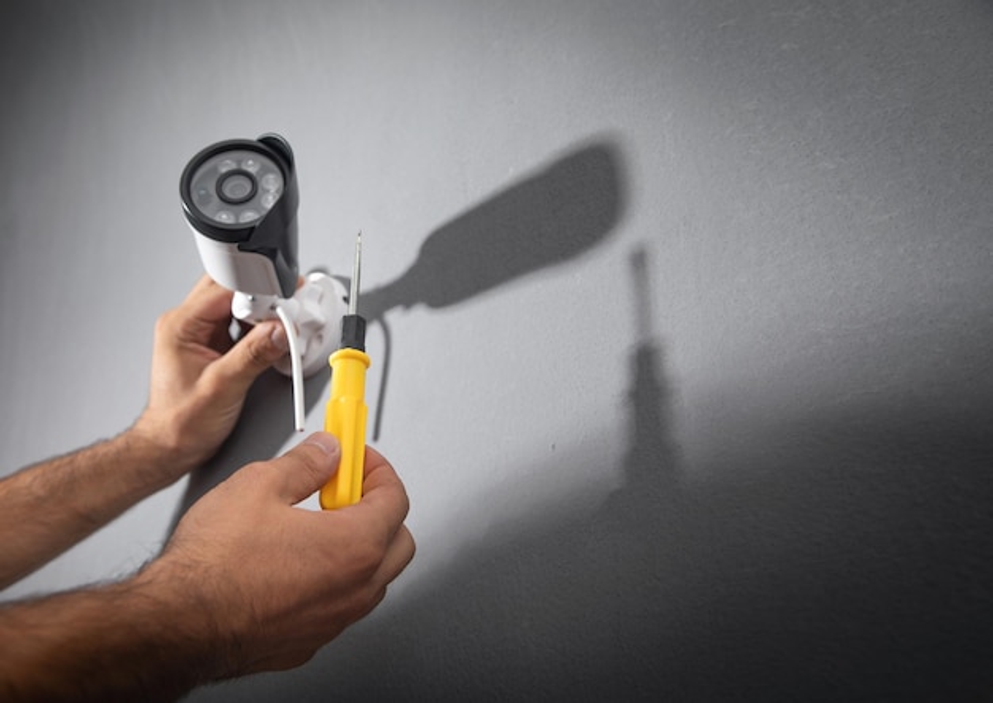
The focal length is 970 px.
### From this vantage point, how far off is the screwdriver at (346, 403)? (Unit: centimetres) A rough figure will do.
58 centimetres from the camera.

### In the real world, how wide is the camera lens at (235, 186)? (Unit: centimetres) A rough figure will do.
Something like 7 centimetres.

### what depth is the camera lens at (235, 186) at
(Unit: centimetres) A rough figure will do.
Somewhere near 66 centimetres.

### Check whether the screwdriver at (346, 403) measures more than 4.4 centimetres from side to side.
No.

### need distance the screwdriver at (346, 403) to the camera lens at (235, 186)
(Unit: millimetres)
Straight line: 188 millimetres.

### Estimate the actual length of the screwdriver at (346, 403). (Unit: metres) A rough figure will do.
It measures roughly 0.16 metres.

